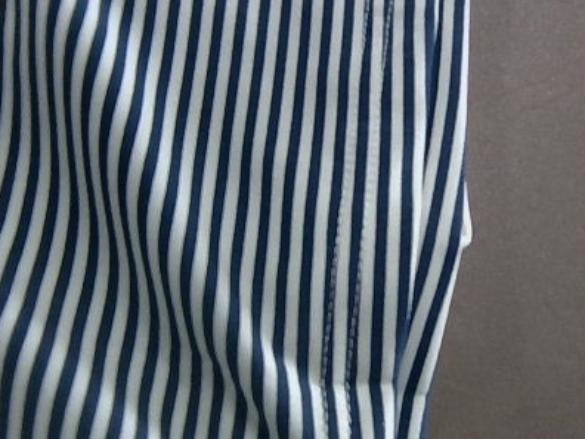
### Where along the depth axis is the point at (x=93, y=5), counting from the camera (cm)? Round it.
Depth: 20 cm.

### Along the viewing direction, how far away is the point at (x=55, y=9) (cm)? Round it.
It's roughly 19 cm from the lens.

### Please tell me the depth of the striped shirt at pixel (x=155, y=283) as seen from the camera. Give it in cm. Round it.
It's about 18 cm away.

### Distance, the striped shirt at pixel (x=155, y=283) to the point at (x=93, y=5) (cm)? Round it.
I'd say 8 cm.

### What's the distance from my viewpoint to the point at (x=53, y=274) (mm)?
About 179 mm from the camera.

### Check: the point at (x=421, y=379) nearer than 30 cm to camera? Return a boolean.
True

